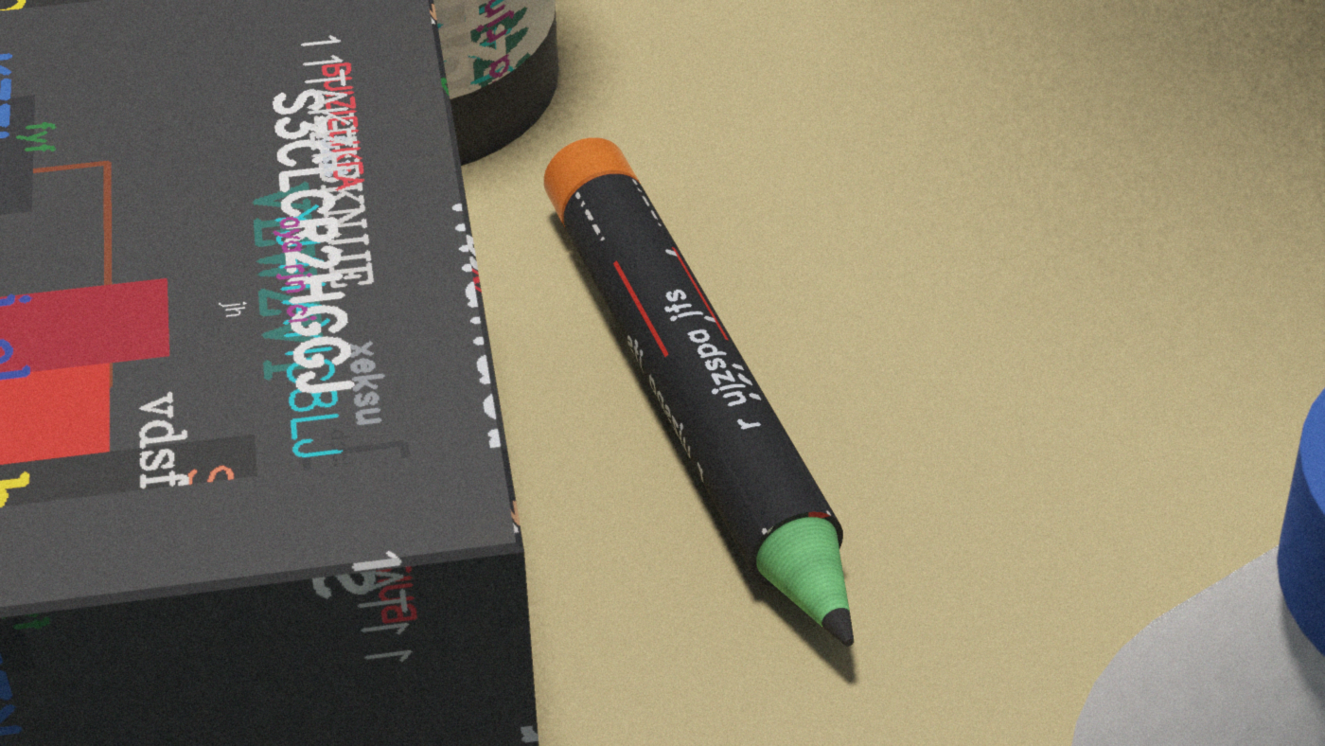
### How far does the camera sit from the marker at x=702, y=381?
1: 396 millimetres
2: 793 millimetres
1

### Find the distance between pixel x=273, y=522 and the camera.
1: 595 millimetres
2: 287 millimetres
2

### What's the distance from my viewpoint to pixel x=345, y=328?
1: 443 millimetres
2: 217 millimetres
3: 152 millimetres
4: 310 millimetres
4

